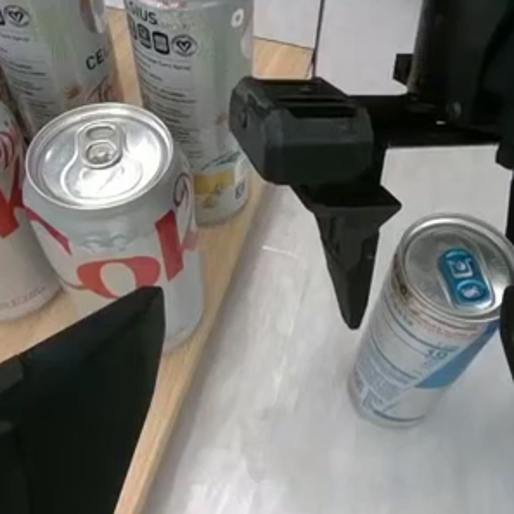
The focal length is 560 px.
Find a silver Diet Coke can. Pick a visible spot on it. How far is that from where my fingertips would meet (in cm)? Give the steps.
Where the fingertips would meet: pixel (328, 309), depth ≈ 11.0 cm
Silver Diet Coke can: pixel (108, 173), depth ≈ 20.6 cm
Forward = object depth - fingertip depth = 20.6 - 11.0 = 9.6 cm
Right of the fingertips ≈ -7.2 cm
Down from the fingertips ≈ -3.3 cm
Total distance = √(forward² + right² + down²) = √(9.6² + (-7.2)² + (-3.3)²) = 12.4 cm
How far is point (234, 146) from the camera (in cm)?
30.0
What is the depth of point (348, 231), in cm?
18.2
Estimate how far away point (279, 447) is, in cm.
31.3
